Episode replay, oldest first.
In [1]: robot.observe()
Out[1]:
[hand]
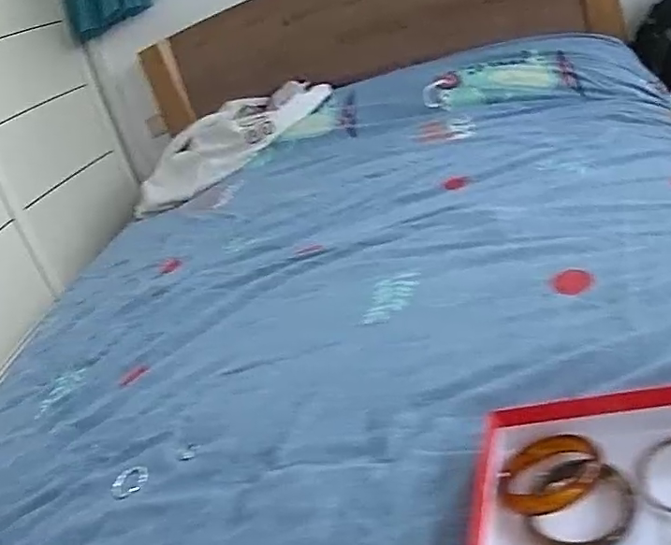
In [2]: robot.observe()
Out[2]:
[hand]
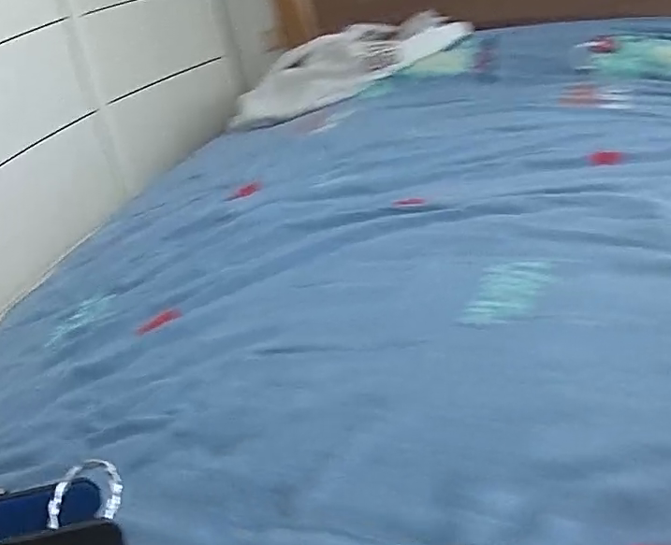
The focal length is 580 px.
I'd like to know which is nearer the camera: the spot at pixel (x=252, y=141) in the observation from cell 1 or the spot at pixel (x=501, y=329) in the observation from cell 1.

spot at pixel (x=501, y=329) in the observation from cell 1

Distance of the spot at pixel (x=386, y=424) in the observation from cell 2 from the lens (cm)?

34.9

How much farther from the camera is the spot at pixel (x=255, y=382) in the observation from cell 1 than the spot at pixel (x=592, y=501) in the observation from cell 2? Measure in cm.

34.3

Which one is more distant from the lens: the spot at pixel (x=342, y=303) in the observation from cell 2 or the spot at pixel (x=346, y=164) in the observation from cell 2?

spot at pixel (x=346, y=164) in the observation from cell 2

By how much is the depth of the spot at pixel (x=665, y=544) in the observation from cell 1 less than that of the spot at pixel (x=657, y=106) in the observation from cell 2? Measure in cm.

57.2

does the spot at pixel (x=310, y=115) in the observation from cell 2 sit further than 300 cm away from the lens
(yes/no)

no

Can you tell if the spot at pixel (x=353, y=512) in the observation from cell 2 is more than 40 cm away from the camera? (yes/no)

no

